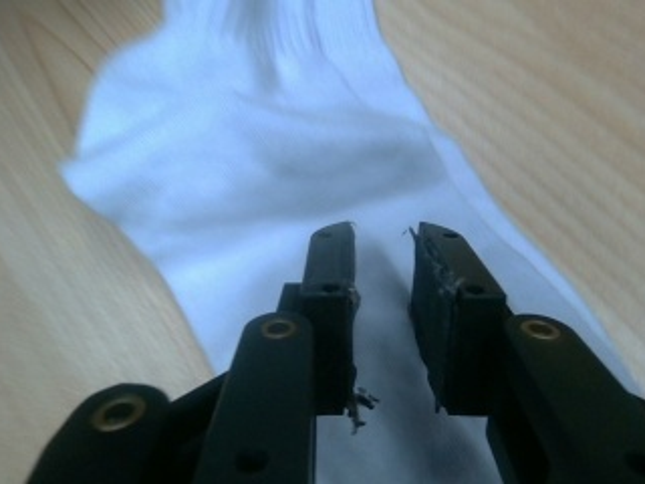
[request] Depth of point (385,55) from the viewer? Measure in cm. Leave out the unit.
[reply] 14.0
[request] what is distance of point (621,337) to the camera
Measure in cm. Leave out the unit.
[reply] 11.5
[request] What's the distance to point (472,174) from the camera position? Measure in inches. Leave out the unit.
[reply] 5.1
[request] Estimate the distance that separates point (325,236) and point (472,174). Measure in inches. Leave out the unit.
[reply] 2.4
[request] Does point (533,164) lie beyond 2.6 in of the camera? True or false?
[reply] true
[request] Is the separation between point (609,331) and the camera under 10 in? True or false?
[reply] true
